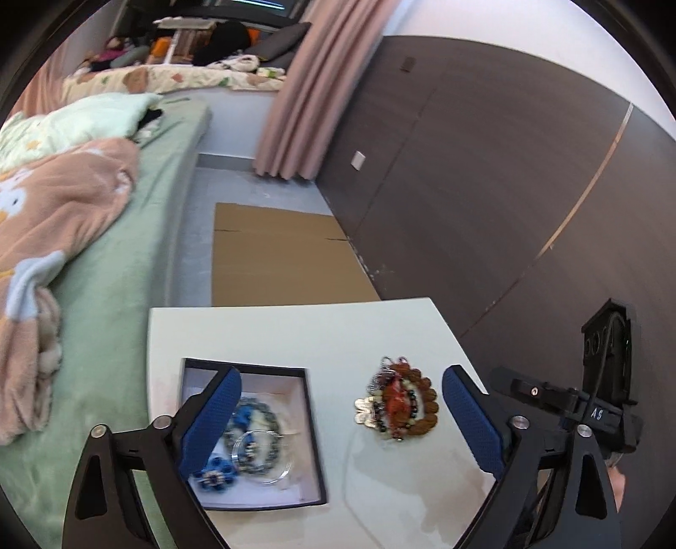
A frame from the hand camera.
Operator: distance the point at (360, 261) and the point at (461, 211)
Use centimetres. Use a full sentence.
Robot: From the point at (360, 261) to the point at (461, 211) it is 59.6 cm.
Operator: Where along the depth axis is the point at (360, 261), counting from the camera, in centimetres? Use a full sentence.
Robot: From the viewpoint of this photo, the point at (360, 261) is 126.9 cm away.
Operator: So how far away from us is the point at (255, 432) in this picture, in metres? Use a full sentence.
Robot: The point at (255, 432) has a depth from the camera of 0.203 m.
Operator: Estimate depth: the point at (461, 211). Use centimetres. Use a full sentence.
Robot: The distance from the camera to the point at (461, 211) is 76.9 cm.
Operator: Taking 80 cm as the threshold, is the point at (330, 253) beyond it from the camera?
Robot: yep
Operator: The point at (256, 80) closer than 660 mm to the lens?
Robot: nope
